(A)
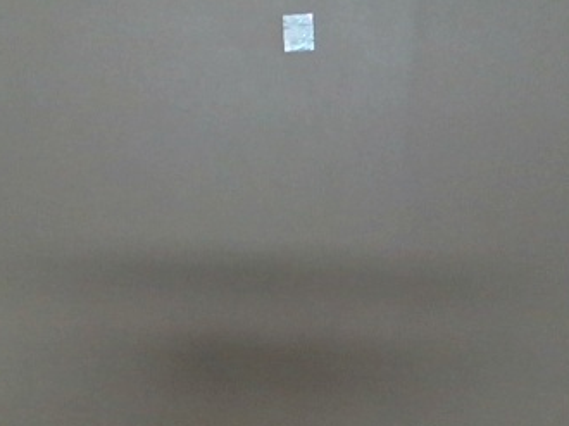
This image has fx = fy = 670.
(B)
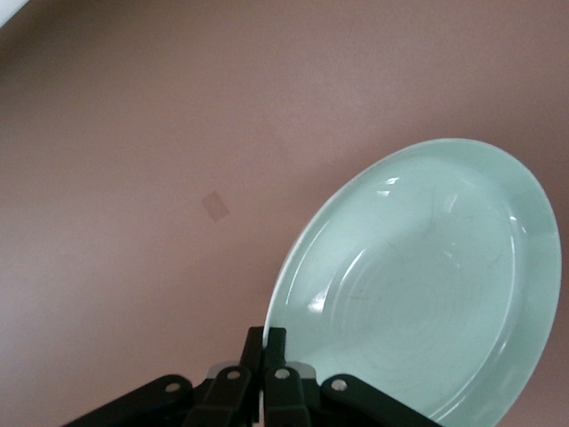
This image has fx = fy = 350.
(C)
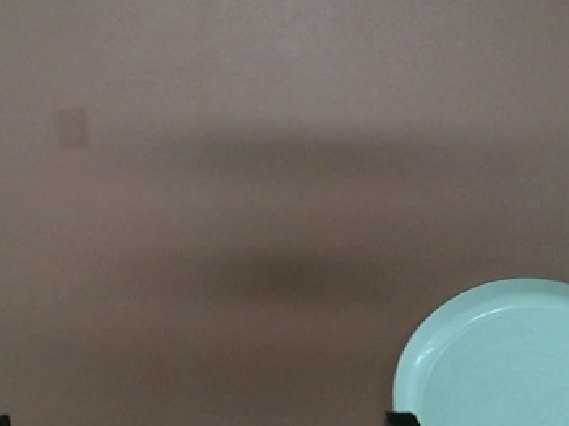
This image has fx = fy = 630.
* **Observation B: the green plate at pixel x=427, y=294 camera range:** 6.7 inches.
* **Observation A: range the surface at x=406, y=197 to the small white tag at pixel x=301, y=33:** 6.1 inches.
